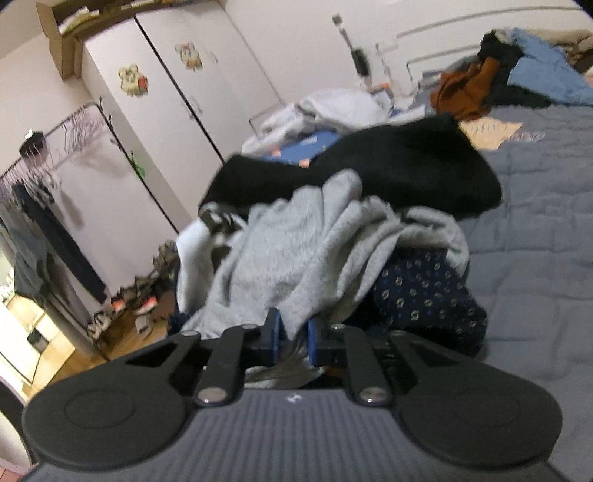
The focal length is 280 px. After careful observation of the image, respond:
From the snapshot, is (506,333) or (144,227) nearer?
(506,333)

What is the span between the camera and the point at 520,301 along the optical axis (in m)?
0.18

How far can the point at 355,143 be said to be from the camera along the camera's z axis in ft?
1.34

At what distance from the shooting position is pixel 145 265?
185.8cm

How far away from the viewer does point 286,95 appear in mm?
1985

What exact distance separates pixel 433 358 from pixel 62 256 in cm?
184.3

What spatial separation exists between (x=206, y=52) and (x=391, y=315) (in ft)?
7.05

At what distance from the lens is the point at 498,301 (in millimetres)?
194

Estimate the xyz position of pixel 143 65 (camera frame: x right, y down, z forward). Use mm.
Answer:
(-964, -1181, 1287)

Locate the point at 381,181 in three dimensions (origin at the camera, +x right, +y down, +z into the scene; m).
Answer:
(0.111, -0.084, 0.326)

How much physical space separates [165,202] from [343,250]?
6.043 feet

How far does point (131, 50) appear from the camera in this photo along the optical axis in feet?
3.95

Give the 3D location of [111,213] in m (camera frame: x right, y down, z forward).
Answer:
(-1.321, -0.254, 1.676)

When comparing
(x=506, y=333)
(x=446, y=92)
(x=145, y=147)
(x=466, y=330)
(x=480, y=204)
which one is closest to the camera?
(x=466, y=330)

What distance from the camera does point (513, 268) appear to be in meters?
0.21

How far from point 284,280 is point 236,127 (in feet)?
6.13

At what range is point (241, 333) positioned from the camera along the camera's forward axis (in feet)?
0.29

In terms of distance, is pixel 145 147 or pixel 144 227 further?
pixel 144 227

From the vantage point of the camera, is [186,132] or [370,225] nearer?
[370,225]

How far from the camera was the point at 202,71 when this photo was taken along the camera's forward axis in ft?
5.12

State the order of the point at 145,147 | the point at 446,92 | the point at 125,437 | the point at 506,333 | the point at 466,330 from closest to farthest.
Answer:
the point at 125,437 < the point at 466,330 < the point at 506,333 < the point at 446,92 < the point at 145,147

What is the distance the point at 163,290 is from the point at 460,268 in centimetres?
188.3

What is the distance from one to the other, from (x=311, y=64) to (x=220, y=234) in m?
1.89
